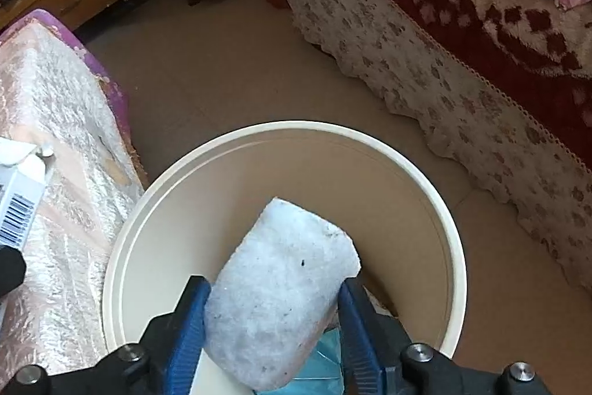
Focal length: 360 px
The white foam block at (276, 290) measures 3.6 centimeters across.
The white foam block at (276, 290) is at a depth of 10.1 centimeters.
